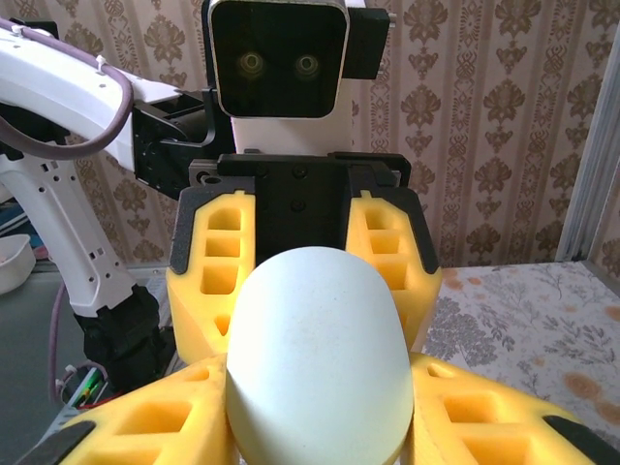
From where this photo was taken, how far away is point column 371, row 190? Maybe 15.9 cm.
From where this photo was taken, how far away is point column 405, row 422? Maybe 7.2 cm.
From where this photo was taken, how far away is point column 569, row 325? Maybe 56.6 cm.
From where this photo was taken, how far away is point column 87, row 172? Maybe 73.7 cm.
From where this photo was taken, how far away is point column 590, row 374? Maybe 48.7 cm.
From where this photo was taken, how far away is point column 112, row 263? Maybe 43.3 cm.
